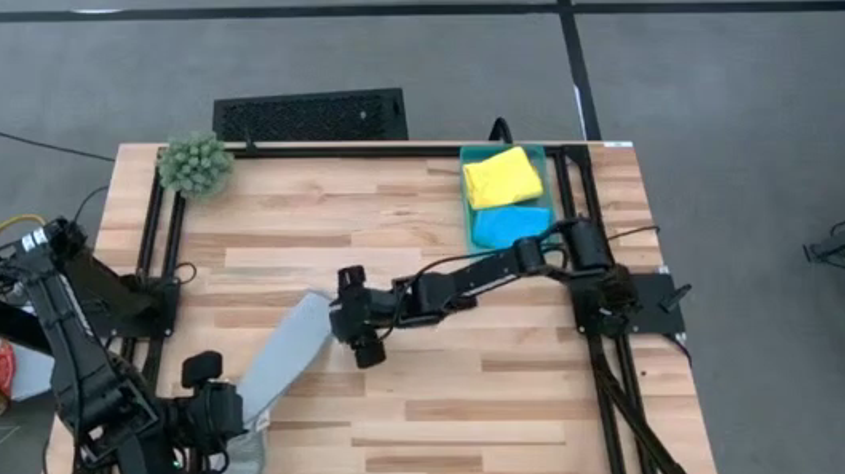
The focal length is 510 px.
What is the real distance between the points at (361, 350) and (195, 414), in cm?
36.1
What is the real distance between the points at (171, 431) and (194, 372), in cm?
9.8
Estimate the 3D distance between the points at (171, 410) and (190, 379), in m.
0.081
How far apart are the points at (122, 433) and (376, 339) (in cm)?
50.4
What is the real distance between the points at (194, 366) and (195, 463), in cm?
12.2
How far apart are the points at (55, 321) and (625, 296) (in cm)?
85.1
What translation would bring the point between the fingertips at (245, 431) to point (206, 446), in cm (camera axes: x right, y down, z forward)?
-2.8, -1.7, -8.7
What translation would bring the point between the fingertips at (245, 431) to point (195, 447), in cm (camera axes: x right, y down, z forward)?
-4.1, -1.6, -8.8
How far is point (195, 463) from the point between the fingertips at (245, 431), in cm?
10.4
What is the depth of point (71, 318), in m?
0.561
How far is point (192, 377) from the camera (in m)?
0.684
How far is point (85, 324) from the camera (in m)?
0.573
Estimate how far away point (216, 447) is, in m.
0.648
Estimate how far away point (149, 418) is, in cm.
54.2
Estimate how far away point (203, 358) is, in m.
0.687
